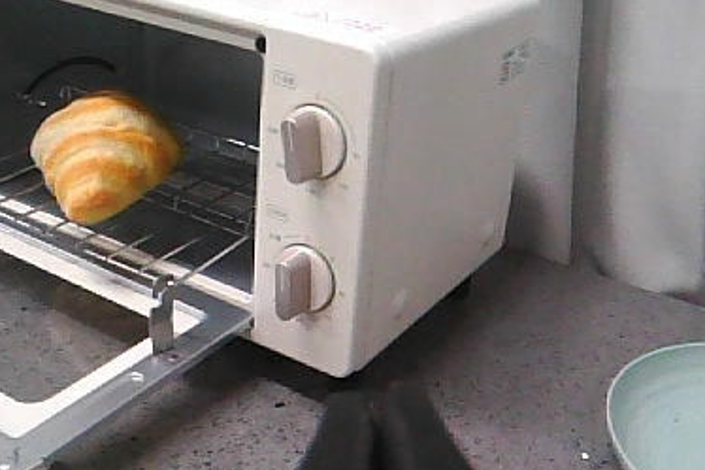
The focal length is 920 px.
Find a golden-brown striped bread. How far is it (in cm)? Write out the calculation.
Location: (102, 150)
Opposite edges: (47, 186), (160, 118)
Span in the image = sqrt((160 - 47)^2 + (186 - 118)^2) = 132 px
Real span: about 7.6 cm
Distance = focal length * real span / span in the image = 920 * 7.6 / 132 = 53.0 cm
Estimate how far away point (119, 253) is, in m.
0.553
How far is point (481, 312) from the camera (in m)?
0.628
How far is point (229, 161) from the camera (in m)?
0.707
